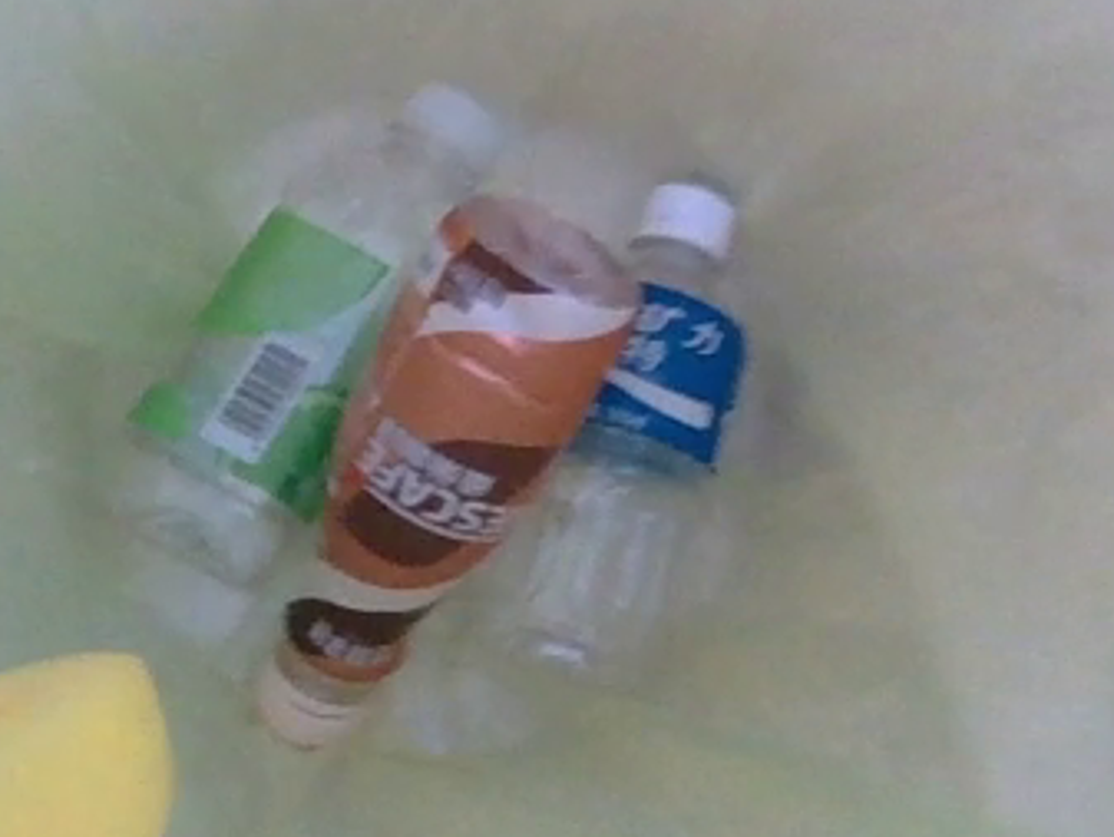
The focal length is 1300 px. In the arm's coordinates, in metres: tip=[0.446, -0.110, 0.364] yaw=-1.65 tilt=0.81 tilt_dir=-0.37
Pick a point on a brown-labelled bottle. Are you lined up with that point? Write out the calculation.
Brown-labelled bottle: pixel (471, 425)
Going straight down, the gripper lands at: (424, 669)
Gap right in the image ≈ 0.002 m
Gap up in the image ≈ 0.059 m
Image right, in the arm's axes = (cos(yaw), sin(yaw)) = (cos(-1.65), sin(-1.65)) = (-0.079, -0.997)
Image up, in the arm's axes = (-sin(yaw), cos(yaw)) = (0.997, -0.079)
Move = gap right × image right + gap up × image up = 0.002 × (-0.079, -0.997) + 0.059 × (0.997, -0.079) = (0.059, -0.007) m
New position = tip + move = (0.446, -0.110) + (0.059, -0.007) = (0.505, -0.117) m
Length of the move = √(0.059² + (-0.007)²) = 0.059 m
Lined up (within 0.02 m)? 0.059 ≥ 0.02, so no
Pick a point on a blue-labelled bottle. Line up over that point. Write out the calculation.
Blue-labelled bottle: pixel (662, 375)
Going straight down, the gripper lands at: (424, 669)
Gap right in the image ≈ 0.063 m
Gap up in the image ≈ 0.083 m
Image right, in the arm's axes = (cos(yaw), sin(yaw)) = (cos(-1.65), sin(-1.65)) = (-0.079, -0.997)
Image up, in the arm's axes = (-sin(yaw), cos(yaw)) = (0.997, -0.079)
Move = gap right × image right + gap up × image up = 0.063 × (-0.079, -0.997) + 0.083 × (0.997, -0.079) = (0.078, -0.069) m
New position = tip + move = (0.446, -0.110) + (0.078, -0.069) = (0.524, -0.179) m
Length of the move = √(0.078² + (-0.069)²) = 0.104 m
Lined up already (within 0.02 m)? 0.104 ≥ 0.02, so no
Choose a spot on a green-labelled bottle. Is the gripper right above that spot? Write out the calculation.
Green-labelled bottle: pixel (259, 375)
Going straight down, the gripper lands at: (424, 669)
Gap right in the image ≈ -0.051 m
Gap up in the image ≈ 0.078 m
Image right, in the arm's axes = (cos(yaw), sin(yaw)) = (cos(-1.65), sin(-1.65)) = (-0.079, -0.997)
Image up, in the arm's axes = (-sin(yaw), cos(yaw)) = (0.997, -0.079)
Move = gap right × image right + gap up × image up = -0.051 × (-0.079, -0.997) + 0.078 × (0.997, -0.079) = (0.082, 0.045) m
New position = tip + move = (0.446, -0.110) + (0.082, 0.045) = (0.528, -0.065) m
Length of the move = √(0.082² + 0.045²) = 0.094 m
Lined up (within 0.02 m)? 0.094 ≥ 0.02, so no
